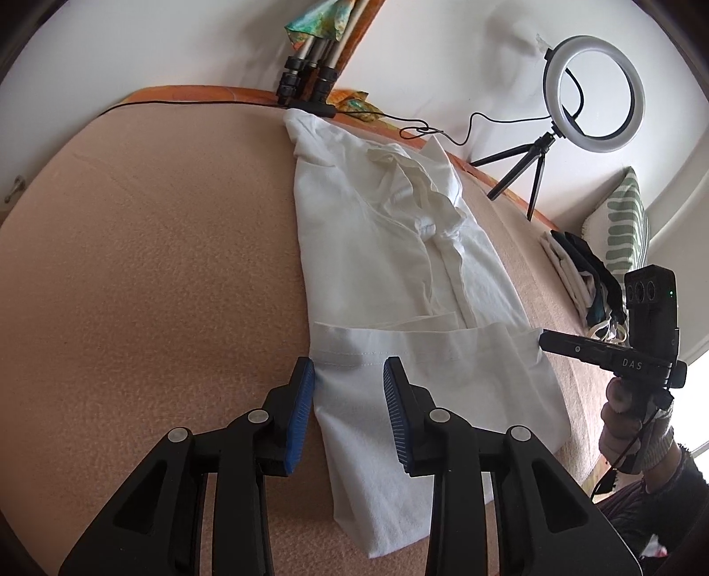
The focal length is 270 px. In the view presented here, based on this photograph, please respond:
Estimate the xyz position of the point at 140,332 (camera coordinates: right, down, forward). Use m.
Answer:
(-0.109, 0.021, 0.110)

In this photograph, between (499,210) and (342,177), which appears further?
(499,210)

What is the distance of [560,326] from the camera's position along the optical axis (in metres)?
0.293

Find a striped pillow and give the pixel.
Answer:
(625, 226)

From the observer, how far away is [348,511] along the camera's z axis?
9.7 cm

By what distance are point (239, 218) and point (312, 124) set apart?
0.162m

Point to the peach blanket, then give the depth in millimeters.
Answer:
(155, 266), 131 millimeters

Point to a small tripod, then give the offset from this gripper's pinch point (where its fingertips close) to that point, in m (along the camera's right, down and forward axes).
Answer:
(540,148), offset (0.375, -0.316, 0.246)

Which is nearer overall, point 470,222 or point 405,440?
point 405,440

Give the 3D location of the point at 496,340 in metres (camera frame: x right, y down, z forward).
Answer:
(0.108, 0.035, 0.176)

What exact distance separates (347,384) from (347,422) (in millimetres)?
18

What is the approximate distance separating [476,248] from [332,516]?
0.878 feet

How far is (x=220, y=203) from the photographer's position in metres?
0.176

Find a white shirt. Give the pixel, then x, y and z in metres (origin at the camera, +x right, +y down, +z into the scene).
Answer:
(399, 248), at (0.038, -0.033, 0.201)

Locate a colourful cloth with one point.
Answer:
(323,22)

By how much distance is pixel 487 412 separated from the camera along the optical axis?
0.483ft

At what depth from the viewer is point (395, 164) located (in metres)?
0.242

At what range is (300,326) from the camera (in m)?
0.150

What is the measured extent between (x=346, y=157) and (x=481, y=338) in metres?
0.205

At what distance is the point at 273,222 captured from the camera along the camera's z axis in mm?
184

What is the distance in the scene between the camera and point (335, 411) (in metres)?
0.119

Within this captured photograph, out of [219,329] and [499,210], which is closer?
[219,329]
